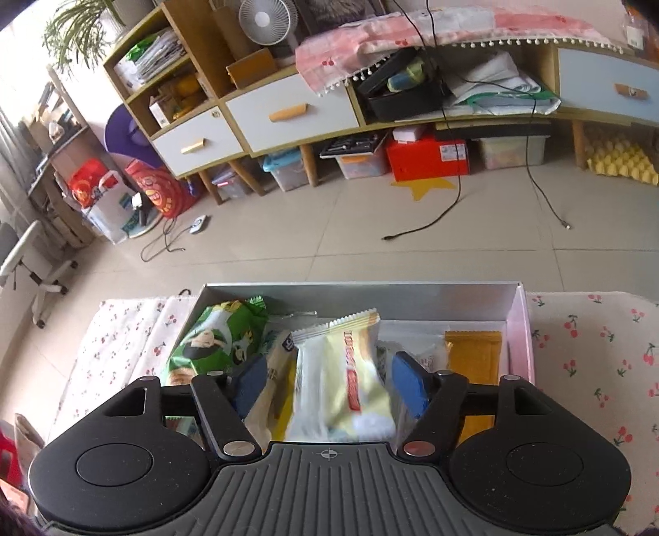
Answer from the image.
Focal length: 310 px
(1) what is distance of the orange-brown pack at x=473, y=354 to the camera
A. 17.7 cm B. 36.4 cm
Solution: A
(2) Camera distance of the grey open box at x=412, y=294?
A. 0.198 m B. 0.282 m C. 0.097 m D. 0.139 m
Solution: A
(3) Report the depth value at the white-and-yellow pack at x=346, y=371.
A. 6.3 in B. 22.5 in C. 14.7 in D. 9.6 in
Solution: A
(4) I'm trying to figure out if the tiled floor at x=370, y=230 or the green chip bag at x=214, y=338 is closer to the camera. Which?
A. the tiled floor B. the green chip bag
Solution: B
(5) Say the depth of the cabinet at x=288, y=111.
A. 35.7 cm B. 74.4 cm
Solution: B
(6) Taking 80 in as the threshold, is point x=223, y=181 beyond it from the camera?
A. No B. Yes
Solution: A
